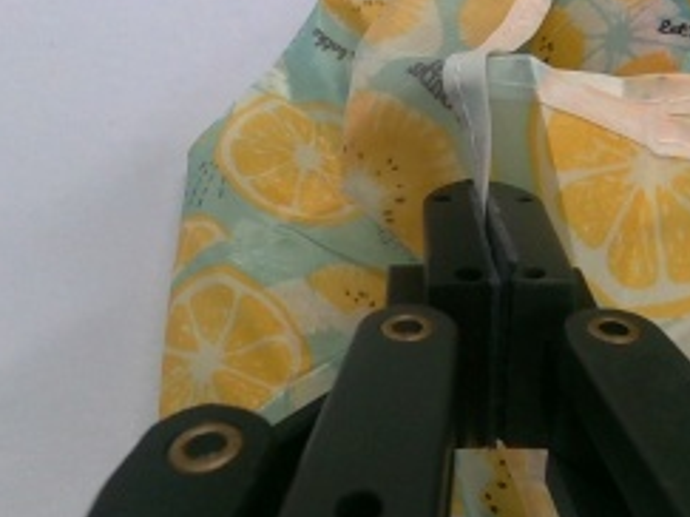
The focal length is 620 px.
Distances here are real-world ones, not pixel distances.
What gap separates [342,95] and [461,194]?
0.329 feet

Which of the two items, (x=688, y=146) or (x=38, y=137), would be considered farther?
(x=38, y=137)

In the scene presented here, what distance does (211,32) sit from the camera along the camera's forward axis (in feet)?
0.787

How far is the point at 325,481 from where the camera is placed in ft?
0.182

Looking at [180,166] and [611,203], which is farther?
[180,166]

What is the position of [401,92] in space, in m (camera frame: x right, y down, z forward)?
(0.013, -0.037, 0.136)

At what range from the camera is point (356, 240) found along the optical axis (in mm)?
183

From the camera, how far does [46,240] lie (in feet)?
0.626

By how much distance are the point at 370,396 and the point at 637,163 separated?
81 mm

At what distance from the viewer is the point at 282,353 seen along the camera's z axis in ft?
0.495

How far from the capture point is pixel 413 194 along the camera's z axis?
0.483 ft

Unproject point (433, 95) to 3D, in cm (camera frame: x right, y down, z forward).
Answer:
(1.9, -3.5, 13.0)

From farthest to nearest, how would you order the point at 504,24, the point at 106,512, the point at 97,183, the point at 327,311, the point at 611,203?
the point at 97,183
the point at 327,311
the point at 504,24
the point at 611,203
the point at 106,512

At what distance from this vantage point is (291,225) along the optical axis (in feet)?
0.585

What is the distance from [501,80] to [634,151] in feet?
0.099

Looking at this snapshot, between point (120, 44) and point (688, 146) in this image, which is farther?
point (120, 44)

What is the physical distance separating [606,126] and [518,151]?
0.018m

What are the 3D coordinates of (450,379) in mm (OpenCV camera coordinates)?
(12, 13, 68)

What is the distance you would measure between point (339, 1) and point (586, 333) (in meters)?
0.162

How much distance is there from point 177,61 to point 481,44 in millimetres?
132

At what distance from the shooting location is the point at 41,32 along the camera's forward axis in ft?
0.755

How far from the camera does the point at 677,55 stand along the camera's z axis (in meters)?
0.142

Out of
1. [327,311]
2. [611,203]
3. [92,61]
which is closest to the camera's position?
[611,203]
